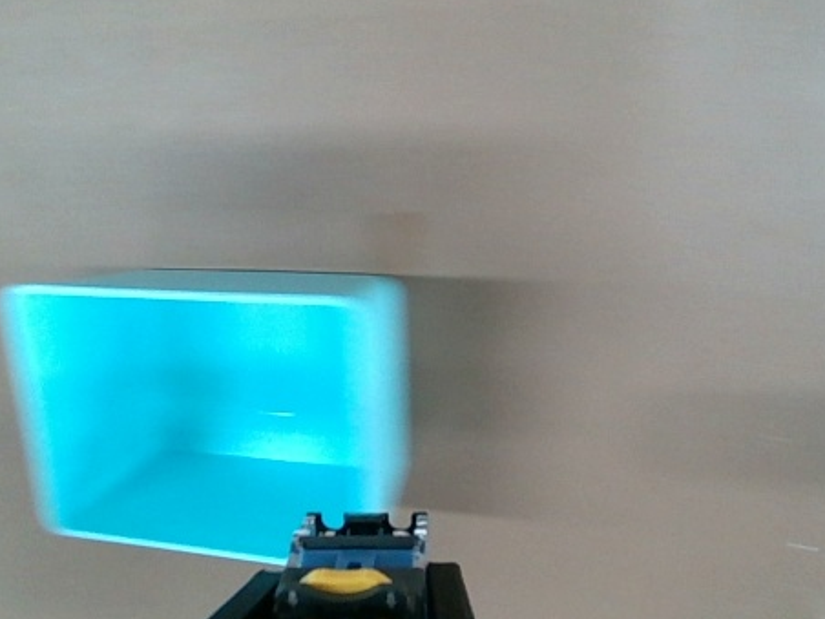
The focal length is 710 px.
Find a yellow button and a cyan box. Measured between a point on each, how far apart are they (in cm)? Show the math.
Yellow button: at (331, 581), depth ≈ 13.7 cm
Cyan box: at (201, 409), depth ≈ 35.3 cm
Offset across the image ≈ 8.6 cm
Depth offset = 35.3 − 13.7 = 21.6 cm
Straight-line distance = √(offset across the image² + depth offset²) = √(8.6² + 21.6²) = 23.2 cm
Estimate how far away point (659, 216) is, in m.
0.279
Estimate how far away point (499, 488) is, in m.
0.328
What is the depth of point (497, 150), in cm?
28.7
